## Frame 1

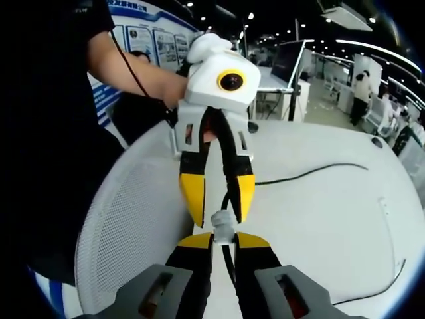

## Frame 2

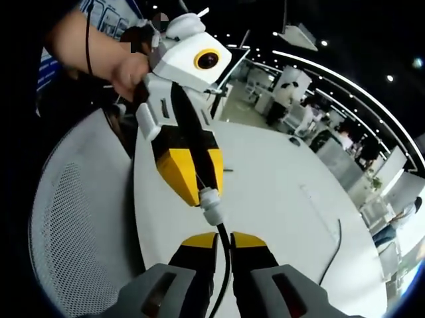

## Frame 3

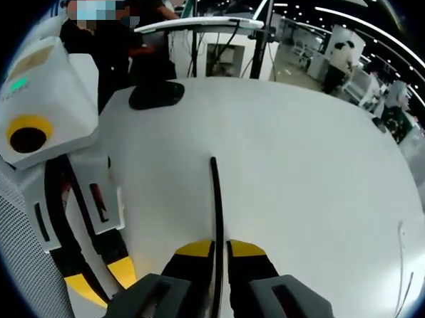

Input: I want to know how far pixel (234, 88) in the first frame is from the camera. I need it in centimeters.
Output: 12.3
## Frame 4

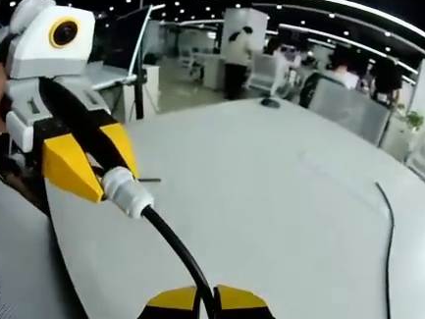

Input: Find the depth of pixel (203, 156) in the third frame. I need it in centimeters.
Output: 17.3
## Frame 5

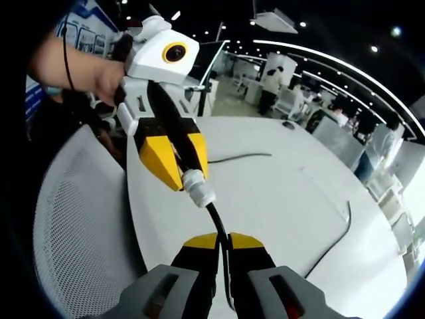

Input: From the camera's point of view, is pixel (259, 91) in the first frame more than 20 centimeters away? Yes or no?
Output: yes
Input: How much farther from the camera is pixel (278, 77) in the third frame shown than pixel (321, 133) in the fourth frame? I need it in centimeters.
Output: 141.7
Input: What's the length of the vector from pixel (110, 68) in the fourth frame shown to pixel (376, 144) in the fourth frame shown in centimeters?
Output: 125.2
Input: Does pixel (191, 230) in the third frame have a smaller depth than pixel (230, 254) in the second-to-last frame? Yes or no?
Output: yes
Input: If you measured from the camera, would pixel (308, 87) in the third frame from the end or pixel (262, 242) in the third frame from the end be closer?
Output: pixel (262, 242) in the third frame from the end
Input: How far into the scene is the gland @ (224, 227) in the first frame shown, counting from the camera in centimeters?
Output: 10.8
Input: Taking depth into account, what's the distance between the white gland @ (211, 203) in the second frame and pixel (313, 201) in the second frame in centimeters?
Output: 55.7
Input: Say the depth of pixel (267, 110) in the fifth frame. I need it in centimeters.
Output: 308.5
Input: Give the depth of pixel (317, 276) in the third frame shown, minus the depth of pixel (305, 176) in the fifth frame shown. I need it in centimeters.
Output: -38.1
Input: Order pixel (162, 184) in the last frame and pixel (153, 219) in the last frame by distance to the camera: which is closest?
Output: pixel (153, 219) in the last frame
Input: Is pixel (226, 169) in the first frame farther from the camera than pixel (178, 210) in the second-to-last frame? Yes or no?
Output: no
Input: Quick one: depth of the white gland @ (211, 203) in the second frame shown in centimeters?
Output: 10.4
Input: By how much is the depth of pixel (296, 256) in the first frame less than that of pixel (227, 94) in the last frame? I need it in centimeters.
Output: 395.9
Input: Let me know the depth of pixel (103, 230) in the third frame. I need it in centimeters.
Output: 7.0
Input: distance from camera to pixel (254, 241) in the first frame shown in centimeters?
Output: 8.7
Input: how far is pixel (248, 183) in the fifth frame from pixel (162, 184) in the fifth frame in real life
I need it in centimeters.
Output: 22.6
